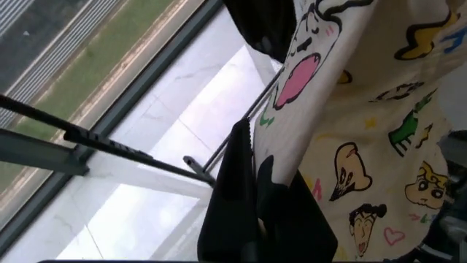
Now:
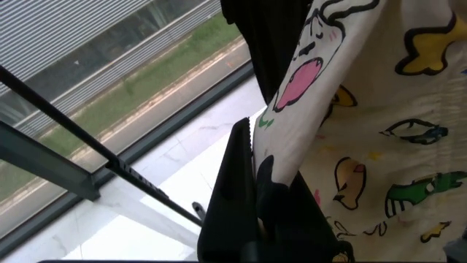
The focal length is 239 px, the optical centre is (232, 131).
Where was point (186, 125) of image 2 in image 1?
[160, 78]
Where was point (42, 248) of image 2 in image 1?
[47, 229]
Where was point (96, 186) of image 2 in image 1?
[82, 160]
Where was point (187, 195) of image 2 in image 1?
[176, 151]
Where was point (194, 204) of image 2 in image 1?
[185, 158]
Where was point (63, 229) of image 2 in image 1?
[62, 207]
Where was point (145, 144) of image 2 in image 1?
[121, 107]
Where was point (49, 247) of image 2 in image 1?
[54, 226]
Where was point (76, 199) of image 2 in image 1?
[66, 177]
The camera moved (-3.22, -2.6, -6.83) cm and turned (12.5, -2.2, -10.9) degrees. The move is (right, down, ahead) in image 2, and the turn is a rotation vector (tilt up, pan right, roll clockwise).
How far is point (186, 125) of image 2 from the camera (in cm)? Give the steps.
In image 1: (160, 78)
Lens distortion: small
With the camera's turn undone = (160, 78) rotated by (-12.5, 2.2, 10.9) degrees = (178, 120)
Disparity in x = 178 - 186 = -8 px, too small to triangulate
Depth ≈ 132.9 cm
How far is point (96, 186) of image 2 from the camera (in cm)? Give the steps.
In image 1: (82, 160)
Lens distortion: small
With the camera's turn undone = (82, 160) rotated by (-12.5, 2.2, 10.9) degrees = (81, 184)
Disparity in x = 81 - 96 = -15 px
Pixels from centre = 81 - 232 = -151 px
Depth = (focal length * move right - pixels from centre * move ahead) / disparity = (239 * (-3.22) - (-151) * (-6.83)) / (-15) = (-769.58 - 1031.33) / (-15) = -1800.91 / (-15) = 120.1 cm
